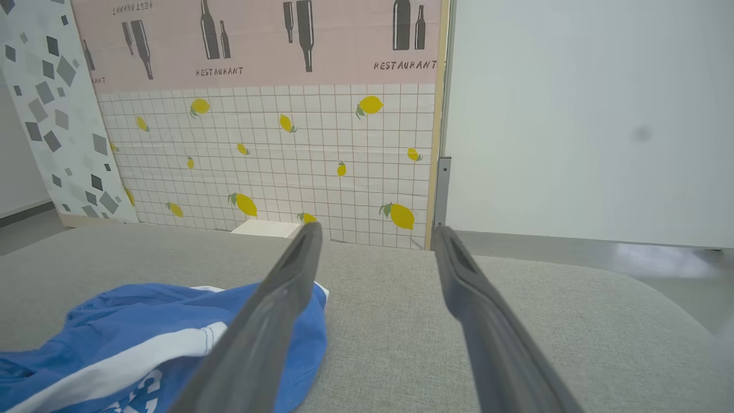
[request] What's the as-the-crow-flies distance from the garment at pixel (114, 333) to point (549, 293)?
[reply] 45.0 centimetres
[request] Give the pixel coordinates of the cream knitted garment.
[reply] I can't tell, because I don't see any cream knitted garment.
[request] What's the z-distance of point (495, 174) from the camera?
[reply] 100.2 centimetres
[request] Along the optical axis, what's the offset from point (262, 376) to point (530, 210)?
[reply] 95.6 centimetres
